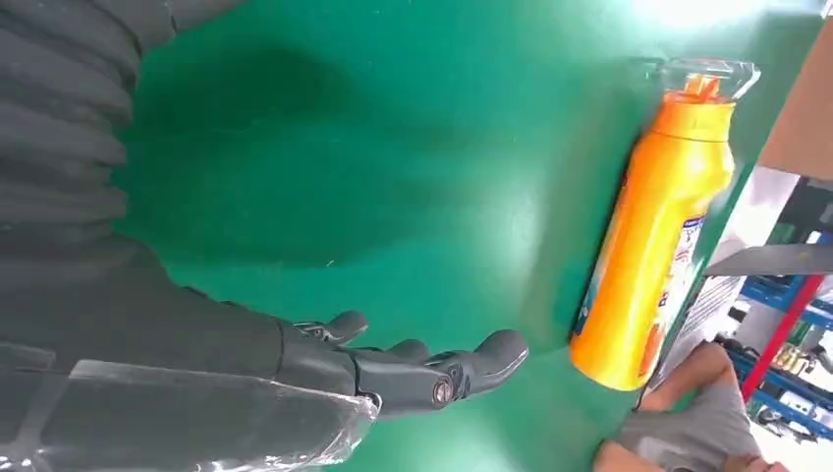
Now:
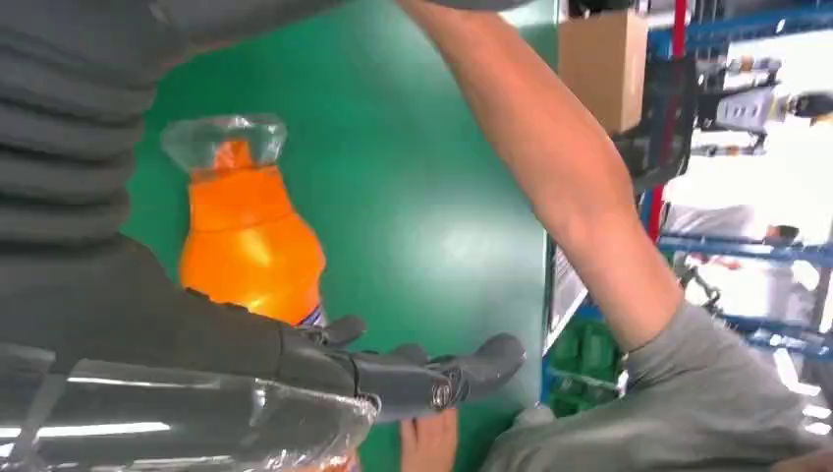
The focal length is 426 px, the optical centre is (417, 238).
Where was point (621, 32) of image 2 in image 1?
out of view
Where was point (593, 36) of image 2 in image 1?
out of view
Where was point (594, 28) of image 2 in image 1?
out of view
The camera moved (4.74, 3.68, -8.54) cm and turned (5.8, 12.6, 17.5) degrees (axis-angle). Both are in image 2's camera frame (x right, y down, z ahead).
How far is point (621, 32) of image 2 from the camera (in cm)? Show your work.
In image 1: out of view, so can't triangulate
Depth by eye ≈ 77.1 cm
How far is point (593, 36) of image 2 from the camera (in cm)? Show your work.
In image 1: out of view, so can't triangulate
Depth by eye ≈ 79.6 cm
